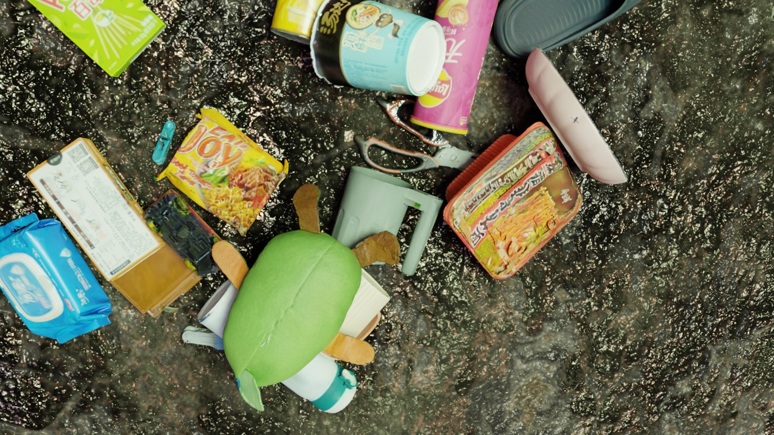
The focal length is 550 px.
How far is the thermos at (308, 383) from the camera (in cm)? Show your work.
Opposite edges: (202, 306), (341, 409)
Physical size across the line of sight ≈ 22.5 cm
Apparent size = √((341 − 202)² + (409 − 306)²) = 173 px
Depth = focal length × physical size / apparent size = 550 × 22.5 / 173 = 71.5 cm
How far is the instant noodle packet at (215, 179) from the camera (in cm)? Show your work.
Opposite edges: (182, 141), (269, 198)
Physical size across the line of sight ≈ 12.5 cm
Apparent size = √((269 − 182)² + (198 − 141)²) = 104 px
Depth = focal length × physical size / apparent size = 550 × 12.5 / 104 = 66.1 cm
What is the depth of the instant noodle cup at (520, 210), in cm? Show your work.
Opposite edges: (465, 245), (562, 151)
Physical size across the line of sight ≈ 17.2 cm
Apparent size = √((562 − 465)² + (245 − 151)²) = 135 px
Depth = focal length × physical size / apparent size = 550 × 17.2 / 135 = 70.1 cm
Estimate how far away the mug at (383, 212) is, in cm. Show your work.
Opposite edges: (341, 201), (429, 237)
Physical size across the line of sight ≈ 11.7 cm
Apparent size = √((429 − 341)² + (237 − 201)²) = 95 px
Depth = focal length × physical size / apparent size = 550 × 11.7 / 95 = 67.7 cm
